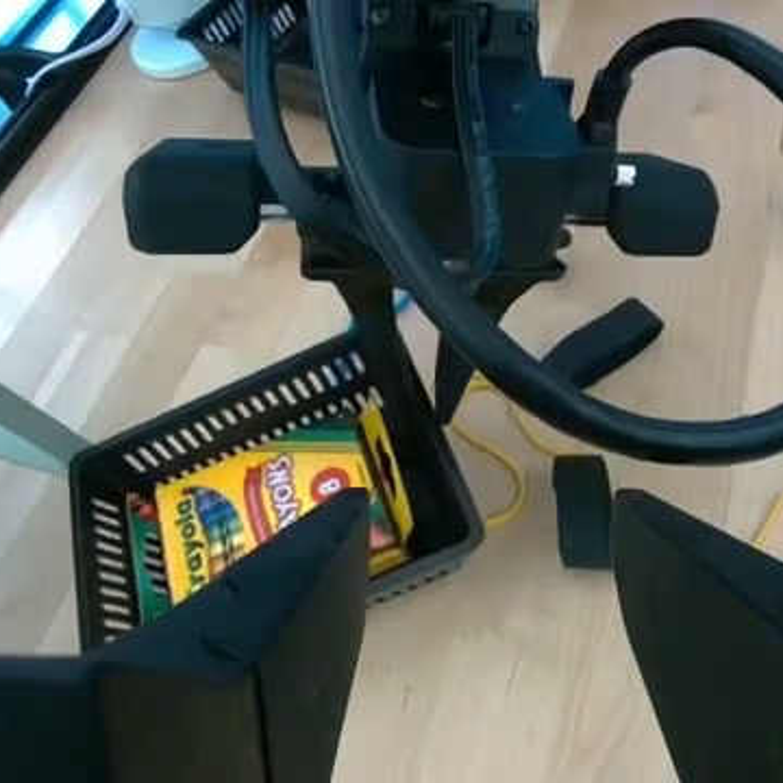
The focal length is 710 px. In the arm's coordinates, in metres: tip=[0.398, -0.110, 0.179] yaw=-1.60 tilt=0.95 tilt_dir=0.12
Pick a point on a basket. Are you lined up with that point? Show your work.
Basket: pixel (266, 512)
Going straight down, the gripper lands at: (552, 721)
Gap right in the image ≈ -0.113 m
Gap up in the image ≈ 0.083 m
Image right, in the arm's axes = (cos(yaw), sin(yaw)) = (cos(-1.60), sin(-1.60)) = (-0.029, -1.000)
Image up, in the arm's axes = (-sin(yaw), cos(yaw)) = (1.000, -0.029)
Move = gap right * image right + gap up * image up = -0.113 * (-0.029, -1.000) + 0.083 * (1.000, -0.029) = (0.086, 0.111) m
Goal = tip + move = (0.398, -0.110) + (0.086, 0.111) = (0.484, 0.001) m
Distance to move = sqrt(0.086^2 + 0.111^2) = 0.140 m
Lined up (within 0.02 m)? 0.140 >= 0.02, so no
